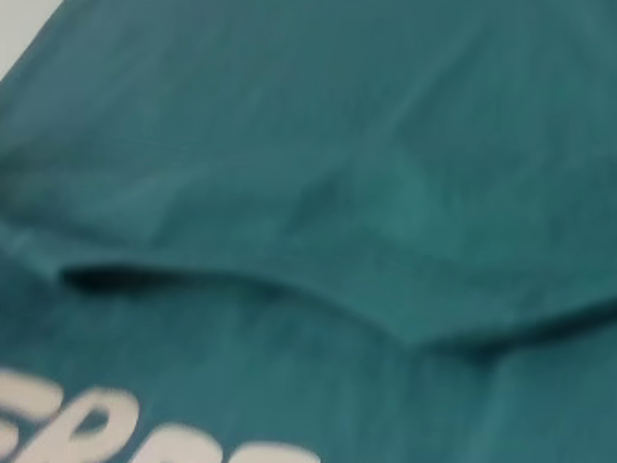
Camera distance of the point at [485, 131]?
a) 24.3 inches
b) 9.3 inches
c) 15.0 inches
c
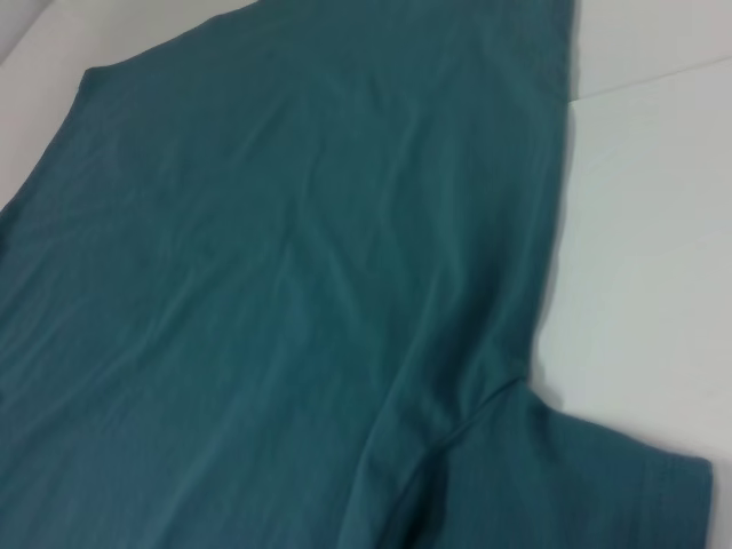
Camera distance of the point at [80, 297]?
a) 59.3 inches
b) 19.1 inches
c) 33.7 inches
b
